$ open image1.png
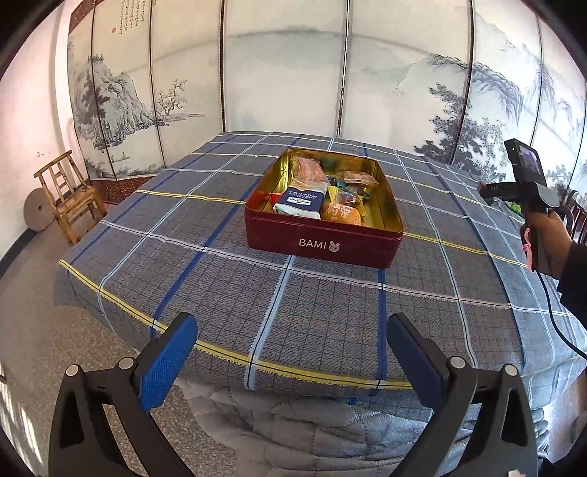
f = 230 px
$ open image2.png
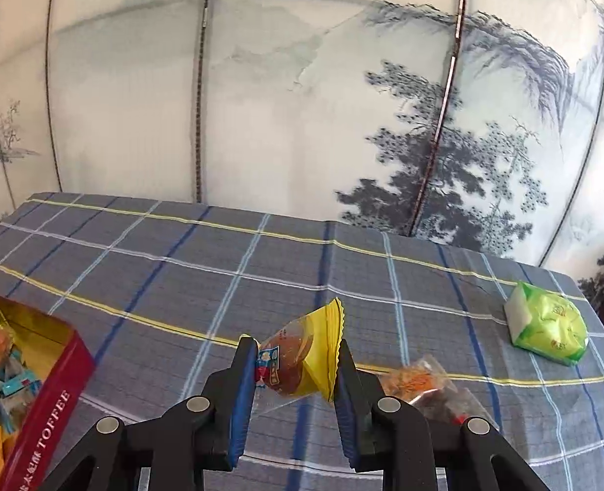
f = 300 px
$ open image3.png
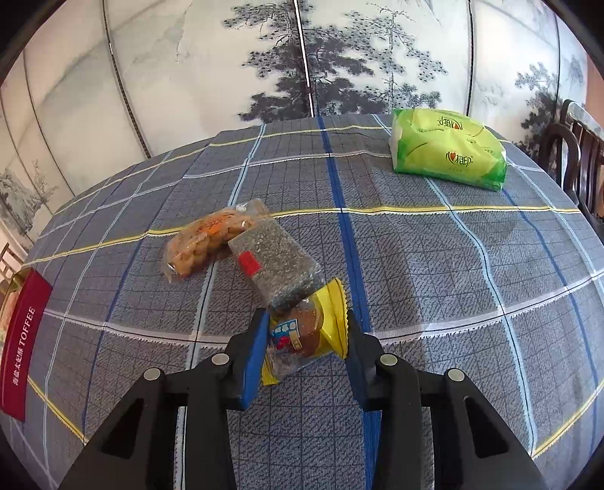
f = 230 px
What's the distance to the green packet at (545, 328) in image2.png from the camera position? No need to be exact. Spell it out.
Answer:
Twenty-nine centimetres.
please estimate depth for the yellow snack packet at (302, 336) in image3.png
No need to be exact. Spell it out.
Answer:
Ten centimetres.
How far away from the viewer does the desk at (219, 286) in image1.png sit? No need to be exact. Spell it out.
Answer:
Twenty-two centimetres.
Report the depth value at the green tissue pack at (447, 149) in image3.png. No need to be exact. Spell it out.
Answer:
Eighteen centimetres.
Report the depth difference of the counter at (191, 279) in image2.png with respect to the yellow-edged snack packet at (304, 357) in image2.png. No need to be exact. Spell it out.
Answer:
Twenty-six centimetres.
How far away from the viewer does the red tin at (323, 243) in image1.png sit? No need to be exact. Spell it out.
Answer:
Twenty-four centimetres.
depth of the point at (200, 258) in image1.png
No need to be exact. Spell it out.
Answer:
Twenty-five centimetres.
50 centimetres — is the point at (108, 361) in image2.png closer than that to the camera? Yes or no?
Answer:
Yes.
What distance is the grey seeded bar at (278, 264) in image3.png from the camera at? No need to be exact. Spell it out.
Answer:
Thirteen centimetres.
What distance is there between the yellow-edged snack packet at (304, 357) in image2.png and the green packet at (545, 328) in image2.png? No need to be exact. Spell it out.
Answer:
Thirty-eight centimetres.
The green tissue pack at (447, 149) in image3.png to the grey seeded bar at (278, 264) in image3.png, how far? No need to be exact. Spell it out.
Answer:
Twenty centimetres.
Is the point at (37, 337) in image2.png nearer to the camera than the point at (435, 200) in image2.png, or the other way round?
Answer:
The point at (37, 337) in image2.png.
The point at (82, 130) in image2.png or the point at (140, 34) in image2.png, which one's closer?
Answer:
The point at (140, 34) in image2.png.
